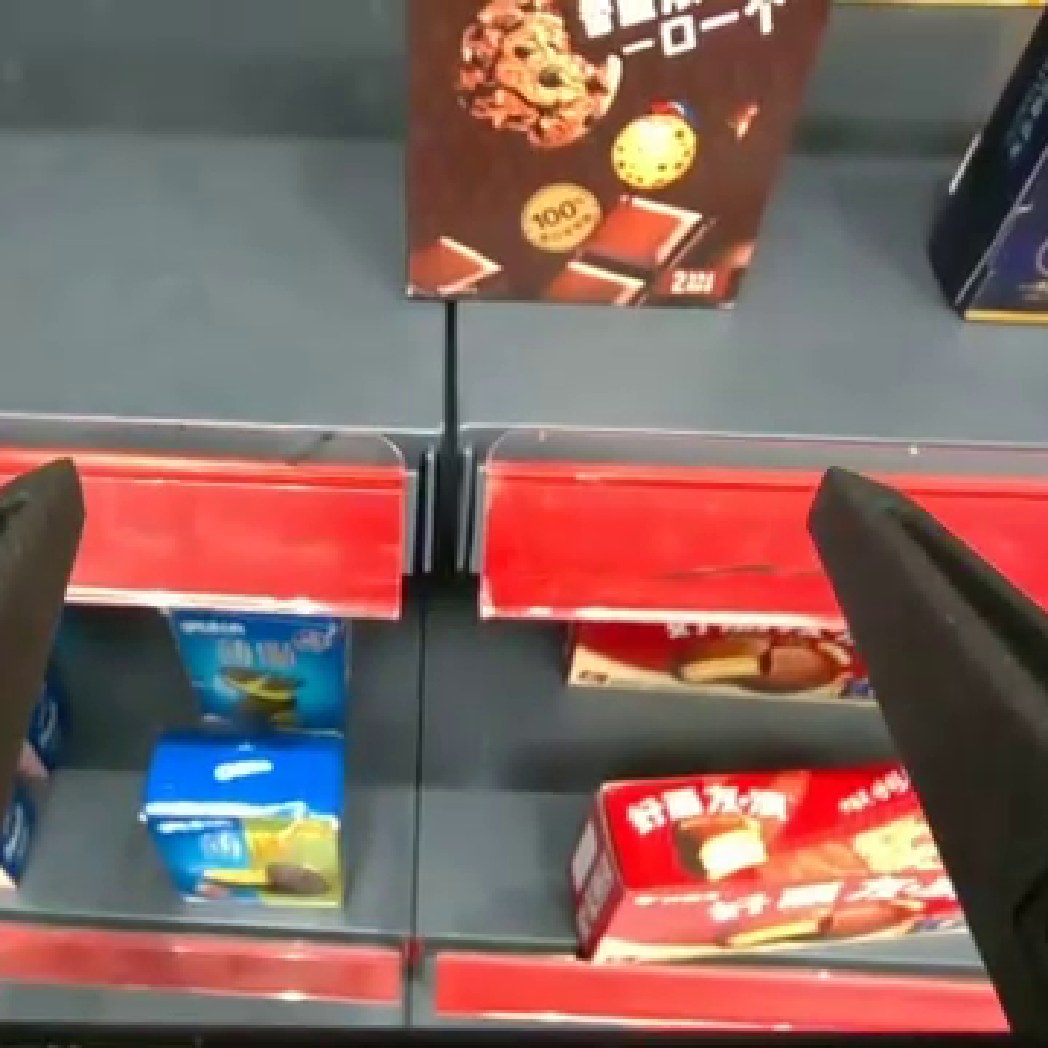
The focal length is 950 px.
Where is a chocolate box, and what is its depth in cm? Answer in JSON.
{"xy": [601, 106], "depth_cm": 22.1}
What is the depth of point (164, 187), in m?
0.31
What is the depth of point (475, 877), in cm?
59.7
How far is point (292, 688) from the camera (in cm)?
60.2
